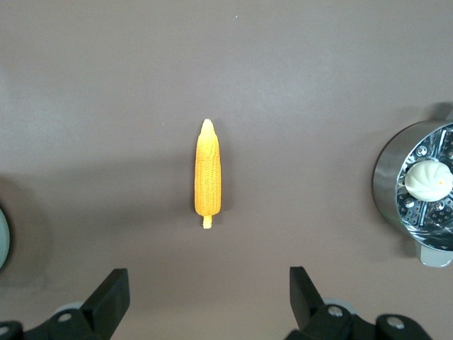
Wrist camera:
Question: The corn on the left side of the tool?
Answer: Yes.

Question: What distance is the corn from the camera at? Tell me briefly.
Answer: Maybe 19.7 in.

